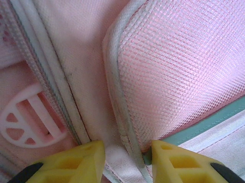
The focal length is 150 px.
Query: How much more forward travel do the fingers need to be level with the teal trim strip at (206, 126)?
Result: 1.1 centimetres
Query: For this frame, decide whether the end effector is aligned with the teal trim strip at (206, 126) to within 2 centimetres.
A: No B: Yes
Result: A
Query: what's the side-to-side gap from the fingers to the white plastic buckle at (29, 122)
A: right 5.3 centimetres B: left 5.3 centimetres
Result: B
